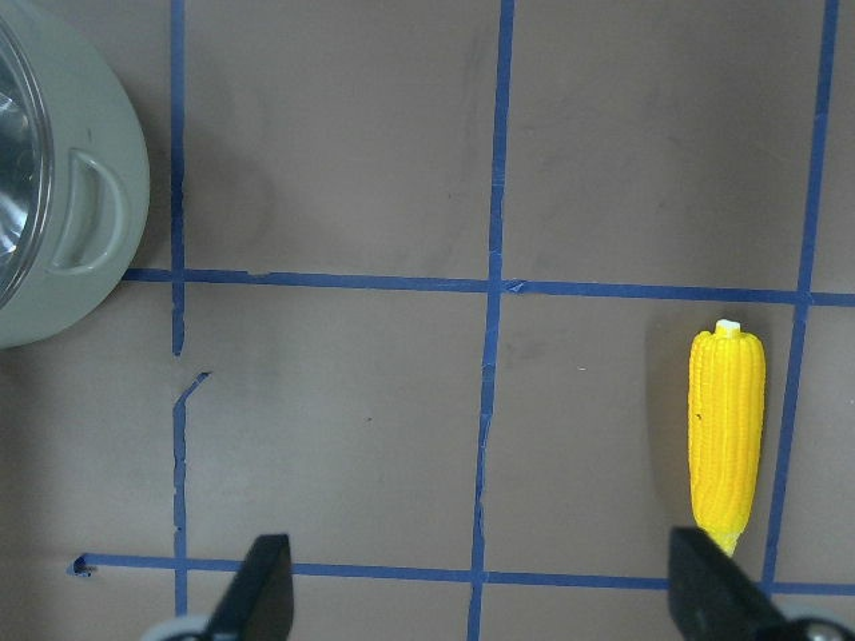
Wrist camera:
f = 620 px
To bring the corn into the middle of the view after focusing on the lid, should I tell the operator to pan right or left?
right

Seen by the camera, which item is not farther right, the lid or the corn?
the lid

